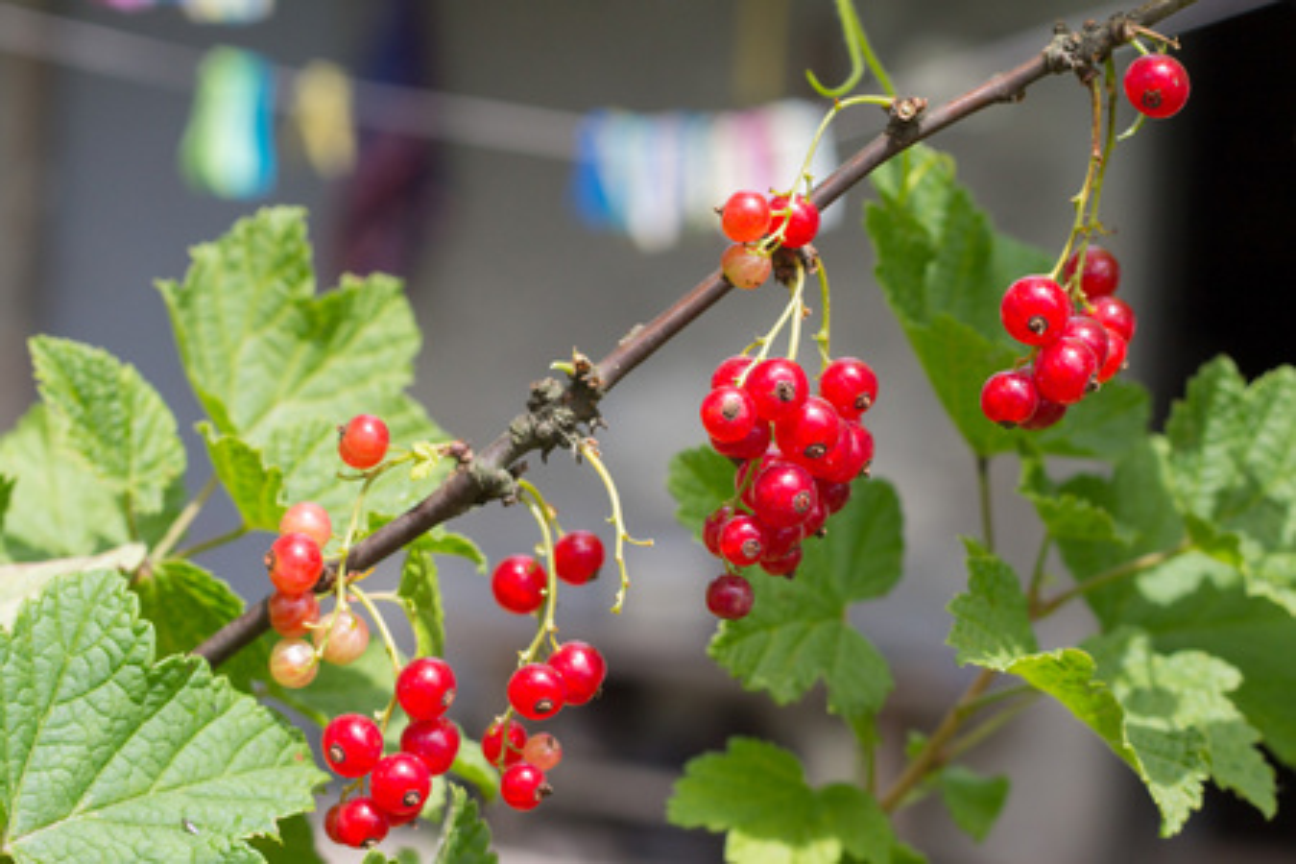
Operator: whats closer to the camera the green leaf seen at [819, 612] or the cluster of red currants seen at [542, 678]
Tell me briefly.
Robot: Going with the cluster of red currants.
